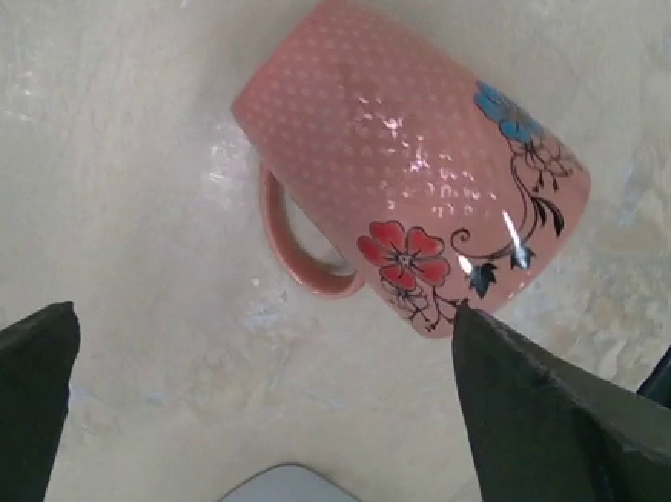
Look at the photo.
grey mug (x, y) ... No grey mug in view
